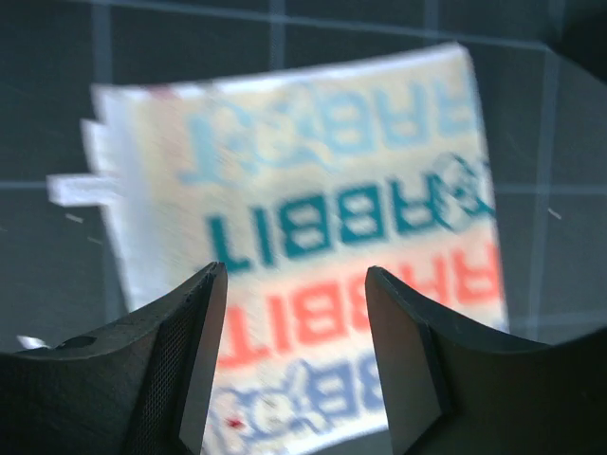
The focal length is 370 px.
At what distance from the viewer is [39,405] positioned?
47mm

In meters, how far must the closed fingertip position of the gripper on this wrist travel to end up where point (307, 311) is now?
0.115

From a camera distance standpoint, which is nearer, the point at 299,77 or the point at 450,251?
the point at 299,77

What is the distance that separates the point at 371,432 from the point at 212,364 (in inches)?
8.15

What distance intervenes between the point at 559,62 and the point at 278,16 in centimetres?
21.9

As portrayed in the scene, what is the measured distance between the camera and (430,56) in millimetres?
262

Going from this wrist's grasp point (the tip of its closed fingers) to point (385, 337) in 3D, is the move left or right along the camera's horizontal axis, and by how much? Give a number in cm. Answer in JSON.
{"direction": "right", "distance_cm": 2.9}

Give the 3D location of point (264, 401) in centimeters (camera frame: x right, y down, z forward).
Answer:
(-2.8, 12.1, 26.0)

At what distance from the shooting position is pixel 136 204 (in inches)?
9.08

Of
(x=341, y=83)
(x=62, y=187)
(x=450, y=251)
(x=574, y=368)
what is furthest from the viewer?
(x=450, y=251)

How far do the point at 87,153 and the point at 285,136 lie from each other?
0.399 ft

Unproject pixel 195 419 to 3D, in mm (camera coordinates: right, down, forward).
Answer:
(-31, 54, 105)

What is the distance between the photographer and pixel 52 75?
21.4 centimetres

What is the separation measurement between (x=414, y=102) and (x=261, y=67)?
0.110 m

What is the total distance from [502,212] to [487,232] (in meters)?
0.021

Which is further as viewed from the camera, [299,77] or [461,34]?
[461,34]

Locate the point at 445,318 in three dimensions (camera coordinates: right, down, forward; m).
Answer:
(0.034, 0.021, 0.089)

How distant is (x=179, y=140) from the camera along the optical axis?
232 millimetres

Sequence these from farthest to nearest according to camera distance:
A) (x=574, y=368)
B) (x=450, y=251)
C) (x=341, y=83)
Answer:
(x=450, y=251)
(x=341, y=83)
(x=574, y=368)

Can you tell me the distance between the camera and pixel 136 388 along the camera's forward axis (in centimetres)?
6.7

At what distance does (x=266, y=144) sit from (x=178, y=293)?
15.4 centimetres

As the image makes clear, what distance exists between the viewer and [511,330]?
301 millimetres

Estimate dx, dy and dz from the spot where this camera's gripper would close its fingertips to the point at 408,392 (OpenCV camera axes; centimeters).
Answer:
(3.0, 2.3, -5.6)

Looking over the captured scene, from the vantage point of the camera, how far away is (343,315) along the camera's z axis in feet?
0.863

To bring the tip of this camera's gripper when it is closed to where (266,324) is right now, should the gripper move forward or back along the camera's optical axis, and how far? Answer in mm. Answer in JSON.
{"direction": "forward", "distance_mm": 103}

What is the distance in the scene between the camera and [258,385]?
25.8cm

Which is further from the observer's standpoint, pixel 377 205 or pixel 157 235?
pixel 377 205
